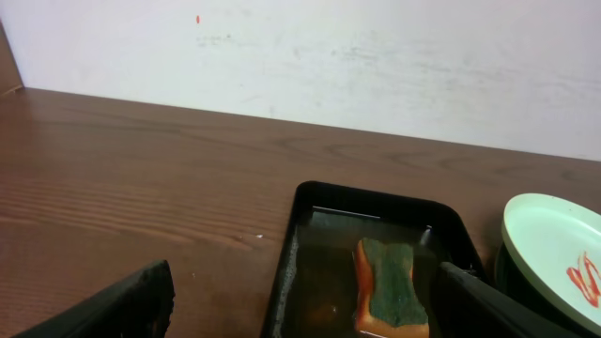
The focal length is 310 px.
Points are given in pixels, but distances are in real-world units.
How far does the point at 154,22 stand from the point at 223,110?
7.41 inches

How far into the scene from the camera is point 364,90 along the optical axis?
576 mm

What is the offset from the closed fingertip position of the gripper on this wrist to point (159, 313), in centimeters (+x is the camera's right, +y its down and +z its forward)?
(-4.2, 0.8, -0.6)

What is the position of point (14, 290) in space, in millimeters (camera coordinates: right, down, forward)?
(-236, 99, 246)

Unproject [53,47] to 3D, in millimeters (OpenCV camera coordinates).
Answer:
(-462, -225, 556)

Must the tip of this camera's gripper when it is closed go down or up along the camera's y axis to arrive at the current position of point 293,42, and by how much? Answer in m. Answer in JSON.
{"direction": "up", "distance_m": 0.257}

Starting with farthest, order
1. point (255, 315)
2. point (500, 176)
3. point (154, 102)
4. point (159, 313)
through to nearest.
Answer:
1. point (154, 102)
2. point (500, 176)
3. point (255, 315)
4. point (159, 313)

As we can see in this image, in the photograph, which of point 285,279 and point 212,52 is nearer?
point 285,279

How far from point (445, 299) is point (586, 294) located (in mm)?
338

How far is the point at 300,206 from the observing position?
37.0 centimetres

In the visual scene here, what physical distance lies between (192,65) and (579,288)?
633mm

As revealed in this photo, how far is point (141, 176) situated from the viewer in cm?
39.9

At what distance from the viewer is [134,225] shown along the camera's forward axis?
12.69 inches

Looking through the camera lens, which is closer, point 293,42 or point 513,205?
point 513,205

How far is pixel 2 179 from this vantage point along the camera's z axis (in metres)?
0.358

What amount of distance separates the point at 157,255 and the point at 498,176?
0.538 meters

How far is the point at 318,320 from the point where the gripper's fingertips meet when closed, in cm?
18.6

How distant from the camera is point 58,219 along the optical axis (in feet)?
1.039

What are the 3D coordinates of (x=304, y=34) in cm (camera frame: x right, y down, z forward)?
(0.2, -23.4, 52.7)

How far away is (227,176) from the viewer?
425 mm

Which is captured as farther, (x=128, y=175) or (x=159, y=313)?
(x=128, y=175)

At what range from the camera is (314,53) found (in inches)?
21.39

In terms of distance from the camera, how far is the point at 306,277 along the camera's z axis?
291 millimetres

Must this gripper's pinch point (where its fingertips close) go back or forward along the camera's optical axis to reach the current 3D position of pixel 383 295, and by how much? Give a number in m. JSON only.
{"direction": "forward", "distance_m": 0.158}

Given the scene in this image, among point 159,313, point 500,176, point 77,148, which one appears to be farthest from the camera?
point 500,176

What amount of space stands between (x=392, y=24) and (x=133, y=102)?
0.504 metres

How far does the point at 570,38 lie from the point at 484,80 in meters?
0.144
